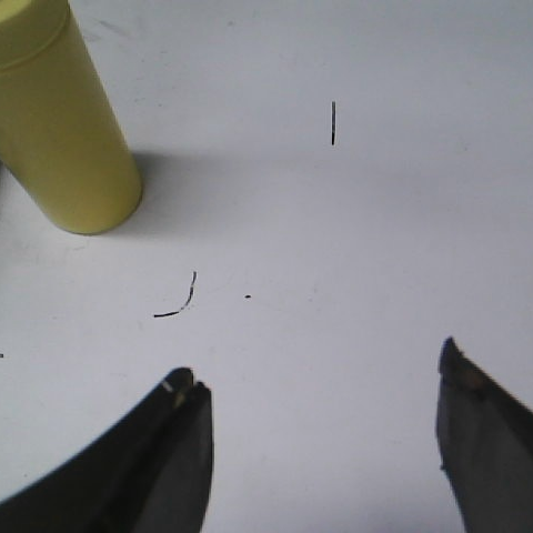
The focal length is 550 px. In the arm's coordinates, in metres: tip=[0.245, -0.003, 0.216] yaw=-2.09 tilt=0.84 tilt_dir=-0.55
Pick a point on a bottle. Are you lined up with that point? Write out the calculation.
Bottle: at (42, 111)
Going straight down, the gripper lands at: (310, 486)
Offset right in the picture ≈ -0.120 m
Offset up in the picture ≈ 0.146 m
Picture right, in the arm's axes = (cos(yaw), sin(yaw)) = (cos(-2.09), sin(-2.09)) = (-0.496, -0.868)
Picture up, in the arm's axes = (-sin(yaw), cos(yaw)) = (0.868, -0.496)
Move = offset right * picture right + offset up * picture up = -0.120 * (-0.496, -0.868) + 0.146 * (0.868, -0.496) = (0.186, 0.032) m
Target = tip + move = (0.245, -0.003) + (0.186, 0.032) = (0.431, 0.029) m
Length of the move = sqrt(0.186^2 + 0.032^2) = 0.189 m
Lined up (within 0.02 m)? 0.189 >= 0.02, so no
